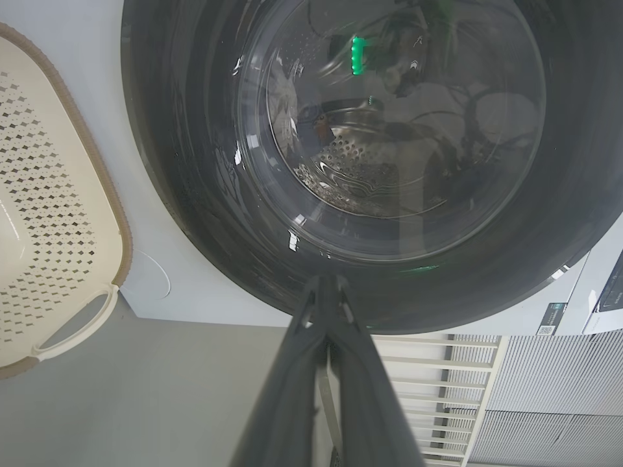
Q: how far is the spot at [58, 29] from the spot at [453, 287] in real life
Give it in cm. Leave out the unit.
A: 48.5
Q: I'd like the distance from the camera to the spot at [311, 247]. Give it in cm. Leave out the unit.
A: 38.7
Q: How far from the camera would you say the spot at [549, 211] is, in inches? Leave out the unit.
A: 11.0
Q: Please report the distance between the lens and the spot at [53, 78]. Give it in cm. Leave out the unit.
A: 32.7
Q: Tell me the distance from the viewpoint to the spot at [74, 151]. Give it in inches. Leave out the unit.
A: 14.3
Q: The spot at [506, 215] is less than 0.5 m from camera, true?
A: yes
